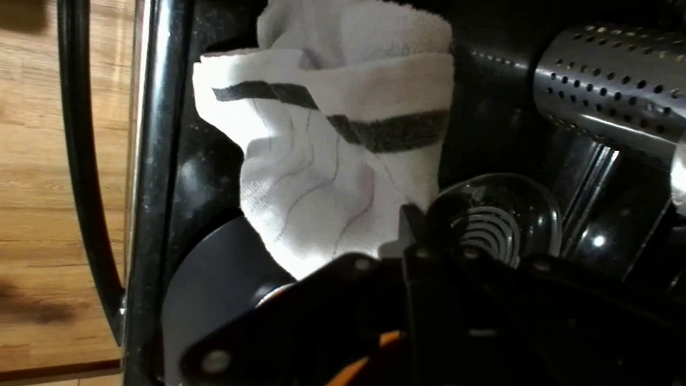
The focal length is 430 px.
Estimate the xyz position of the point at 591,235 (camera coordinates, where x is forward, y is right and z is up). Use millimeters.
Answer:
(625, 358, -61)

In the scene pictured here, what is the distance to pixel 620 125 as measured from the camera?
1.344ft

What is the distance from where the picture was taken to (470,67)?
0.451m

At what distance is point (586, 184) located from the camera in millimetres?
604

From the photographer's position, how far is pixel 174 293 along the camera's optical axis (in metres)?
0.373

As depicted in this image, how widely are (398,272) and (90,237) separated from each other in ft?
1.341

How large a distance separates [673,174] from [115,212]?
1389mm

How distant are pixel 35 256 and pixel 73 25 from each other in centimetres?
123.0

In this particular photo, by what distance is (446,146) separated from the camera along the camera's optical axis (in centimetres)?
48.6

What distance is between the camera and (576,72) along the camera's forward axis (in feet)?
1.445

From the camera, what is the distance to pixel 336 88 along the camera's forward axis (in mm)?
180

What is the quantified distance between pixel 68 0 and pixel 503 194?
0.496 metres

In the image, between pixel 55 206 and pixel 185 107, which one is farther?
pixel 55 206

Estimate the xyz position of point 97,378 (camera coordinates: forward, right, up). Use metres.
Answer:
(1.499, -0.846, -0.640)

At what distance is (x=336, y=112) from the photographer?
0.181 meters

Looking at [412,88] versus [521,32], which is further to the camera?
[521,32]

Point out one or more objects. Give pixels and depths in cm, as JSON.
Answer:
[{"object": "towel", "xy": [339, 168], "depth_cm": 19.2}]
